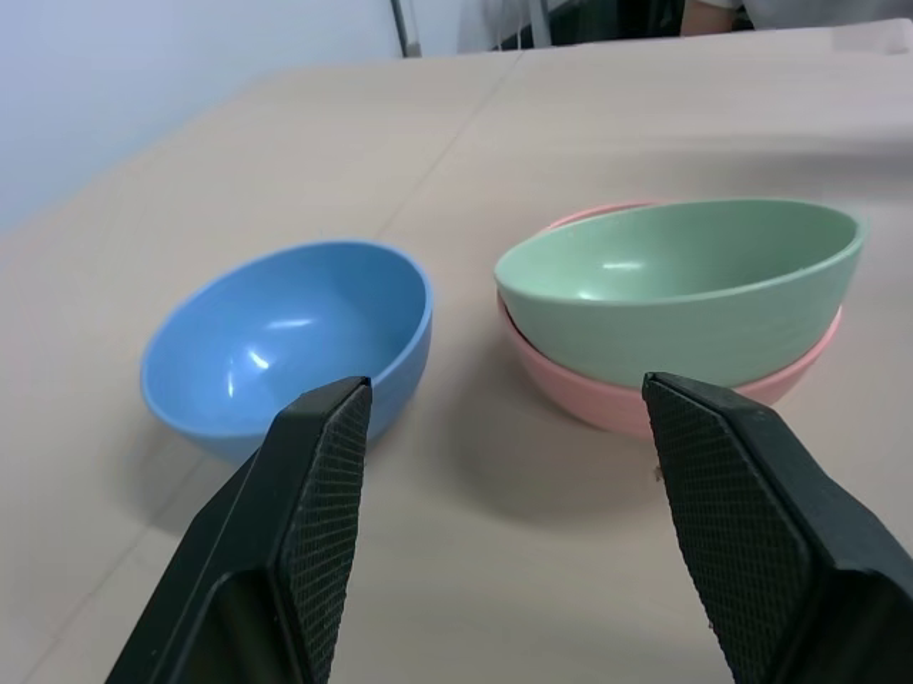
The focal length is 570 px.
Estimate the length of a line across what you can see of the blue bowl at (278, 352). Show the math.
Physical size ~ 13.3 cm
Edge pixels: (141, 376), (429, 326)
Size in pixels = sqrt((429 - 141)**2 + (376 - 326)**2) = 292 px
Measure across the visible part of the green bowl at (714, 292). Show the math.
Physical size ~ 12.3 cm
Edge pixels: (501, 296), (845, 291)
Size in pixels = sqrt((845 - 501)**2 + (296 - 291)**2) = 344 px
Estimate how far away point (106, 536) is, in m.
0.26
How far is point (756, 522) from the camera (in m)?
0.07
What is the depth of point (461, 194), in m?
0.46
